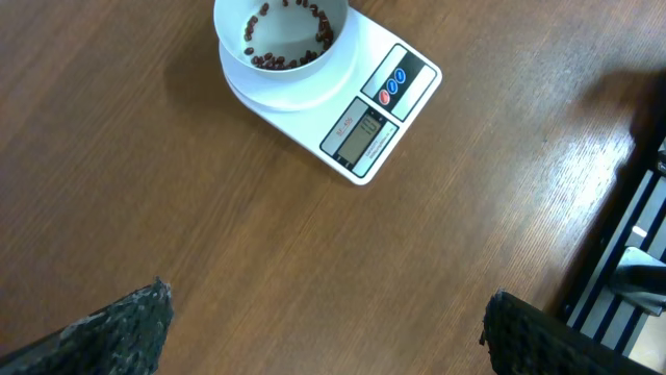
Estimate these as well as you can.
Operator: Along the direction of approach, how far does the white scale at (346, 110) lie ahead of the tips? A rough figure will do.
Robot: about 276 millimeters
Operator: Which way must you shift to be aligned with the white scale at (346, 110): left or right?
Robot: right
